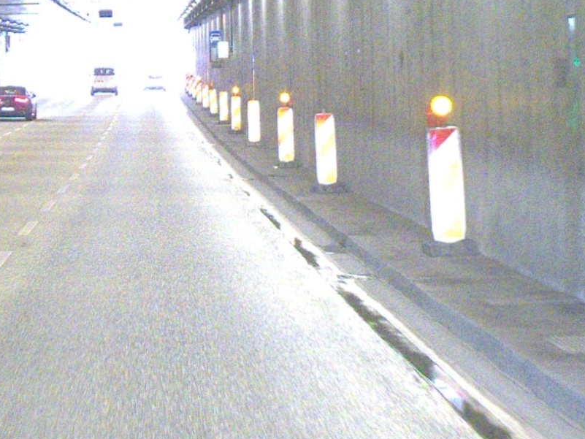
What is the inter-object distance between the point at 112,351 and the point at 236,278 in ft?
22.0

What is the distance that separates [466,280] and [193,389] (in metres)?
6.61

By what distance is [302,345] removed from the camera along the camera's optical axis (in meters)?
16.5

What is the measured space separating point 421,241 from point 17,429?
1359 cm

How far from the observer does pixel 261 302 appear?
19.6 m

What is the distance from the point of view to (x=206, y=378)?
1437cm

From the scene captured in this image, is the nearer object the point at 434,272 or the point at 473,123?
the point at 434,272

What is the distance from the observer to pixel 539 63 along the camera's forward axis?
20.5 m

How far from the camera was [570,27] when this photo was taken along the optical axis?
18.8 m

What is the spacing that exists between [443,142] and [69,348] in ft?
39.3

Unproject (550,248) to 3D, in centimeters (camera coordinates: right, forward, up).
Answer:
(204, 1995, -23)

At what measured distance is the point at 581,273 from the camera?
1826 cm

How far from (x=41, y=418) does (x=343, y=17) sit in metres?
31.1

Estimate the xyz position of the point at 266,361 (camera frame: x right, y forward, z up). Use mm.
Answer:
(-157, 15467, -870)

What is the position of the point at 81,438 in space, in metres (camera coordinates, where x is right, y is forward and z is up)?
(-0.98, 11.65, -1.01)

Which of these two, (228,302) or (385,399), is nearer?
(385,399)

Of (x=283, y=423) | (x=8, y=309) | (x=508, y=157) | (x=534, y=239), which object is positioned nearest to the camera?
(x=283, y=423)

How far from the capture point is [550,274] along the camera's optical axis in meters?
20.0

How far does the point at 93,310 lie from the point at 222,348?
3139 mm

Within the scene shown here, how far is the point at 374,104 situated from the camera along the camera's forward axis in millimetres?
37115

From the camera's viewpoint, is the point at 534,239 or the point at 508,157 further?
the point at 508,157

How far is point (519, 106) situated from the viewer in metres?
21.6

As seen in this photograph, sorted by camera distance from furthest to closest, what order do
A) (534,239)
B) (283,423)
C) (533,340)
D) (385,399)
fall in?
(534,239)
(533,340)
(385,399)
(283,423)
